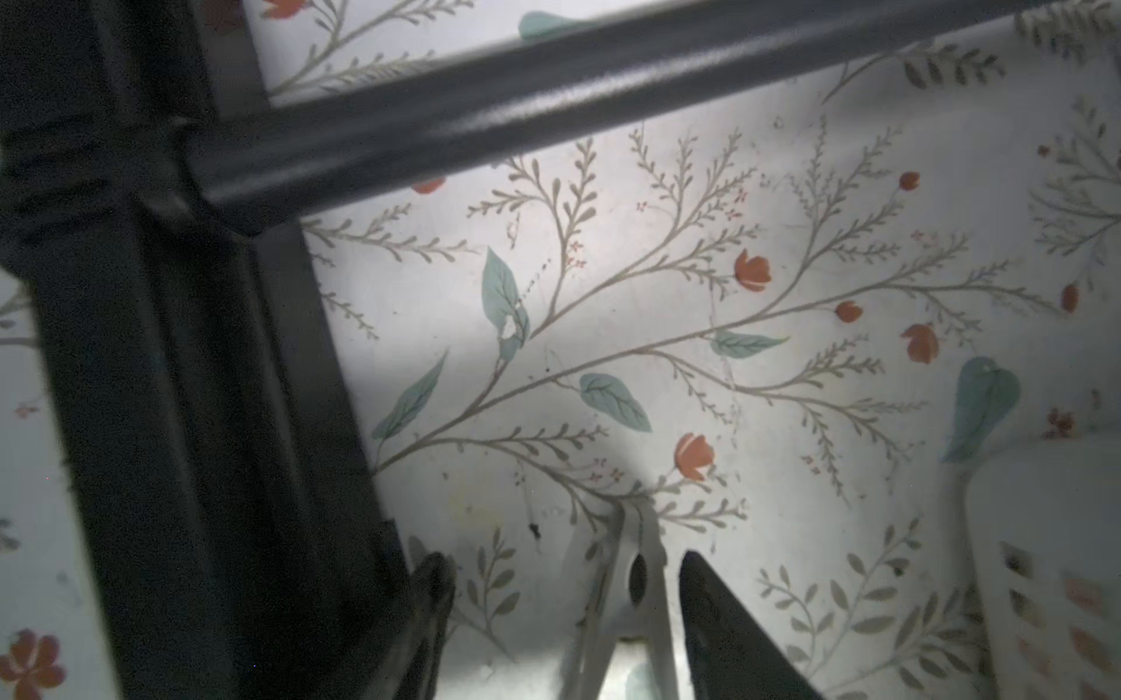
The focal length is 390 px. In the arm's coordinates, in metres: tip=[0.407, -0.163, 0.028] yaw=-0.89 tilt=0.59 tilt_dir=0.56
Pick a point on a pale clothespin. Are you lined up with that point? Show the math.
Pale clothespin: pixel (637, 581)
Spot straight below the gripper: (556, 553)
Offset right in the picture ≈ 0.020 m
Offset up in the picture ≈ -0.003 m
Picture right, in the arm's axes = (cos(yaw), sin(yaw)) = (cos(-0.89), sin(-0.89)) = (0.629, -0.777)
Picture up, in the arm's axes = (-sin(yaw), cos(yaw)) = (0.777, 0.629)
Move = offset right × picture right + offset up × picture up = 0.020 × (0.629, -0.777) + (-0.003) × (0.777, 0.629) = (0.010, -0.017) m
Goal = tip + move = (0.407, -0.163) + (0.010, -0.017) = (0.417, -0.180) m
Length of the move = √(0.010² + (-0.017)²) = 0.01972 m
Lined up (within 0.02 m)? 0.01972 < 0.02, so yes
